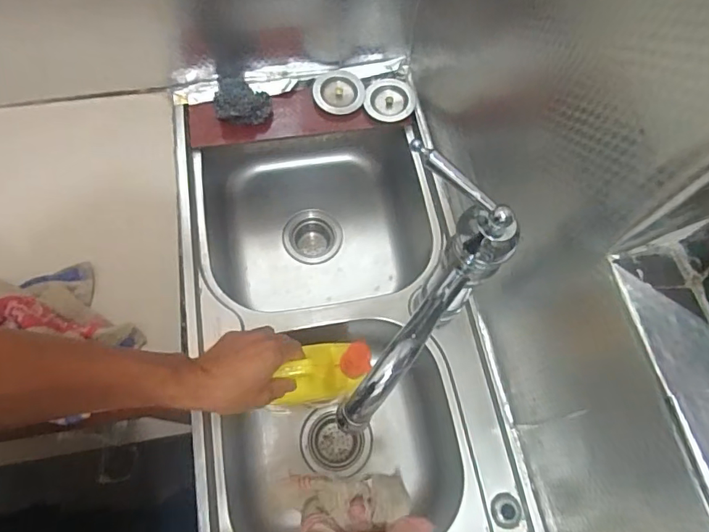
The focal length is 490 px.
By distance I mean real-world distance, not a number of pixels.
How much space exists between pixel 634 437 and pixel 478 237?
0.397m

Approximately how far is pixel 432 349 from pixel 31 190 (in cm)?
68.1

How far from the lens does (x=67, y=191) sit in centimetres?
78.8

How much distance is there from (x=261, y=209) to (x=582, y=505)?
71.9 cm

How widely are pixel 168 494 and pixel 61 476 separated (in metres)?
0.289

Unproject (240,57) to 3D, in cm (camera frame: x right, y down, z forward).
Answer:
(-19.1, -35.1, 80.4)

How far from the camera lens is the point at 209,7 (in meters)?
0.708

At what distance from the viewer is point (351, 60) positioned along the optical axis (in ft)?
2.782

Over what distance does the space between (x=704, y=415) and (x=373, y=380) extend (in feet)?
0.794

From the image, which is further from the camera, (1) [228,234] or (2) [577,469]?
(1) [228,234]

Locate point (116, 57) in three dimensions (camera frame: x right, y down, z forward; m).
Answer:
(-0.375, -0.329, 0.754)

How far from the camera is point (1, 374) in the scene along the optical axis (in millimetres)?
386

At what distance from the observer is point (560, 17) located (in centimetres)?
81.6

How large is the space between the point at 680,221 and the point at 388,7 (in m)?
0.579

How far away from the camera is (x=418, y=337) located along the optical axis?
43.0 cm

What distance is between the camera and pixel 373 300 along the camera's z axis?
27.97 inches

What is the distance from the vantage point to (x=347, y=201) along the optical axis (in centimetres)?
98.8

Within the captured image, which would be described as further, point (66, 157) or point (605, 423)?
point (66, 157)

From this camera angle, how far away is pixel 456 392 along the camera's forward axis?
0.690m

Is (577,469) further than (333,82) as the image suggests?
No

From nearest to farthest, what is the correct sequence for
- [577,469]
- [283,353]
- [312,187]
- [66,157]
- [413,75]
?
[283,353]
[577,469]
[66,157]
[413,75]
[312,187]

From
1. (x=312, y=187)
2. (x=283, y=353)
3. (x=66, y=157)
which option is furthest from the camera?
(x=312, y=187)

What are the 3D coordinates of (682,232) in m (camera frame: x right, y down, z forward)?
(0.268, -0.028, 0.401)
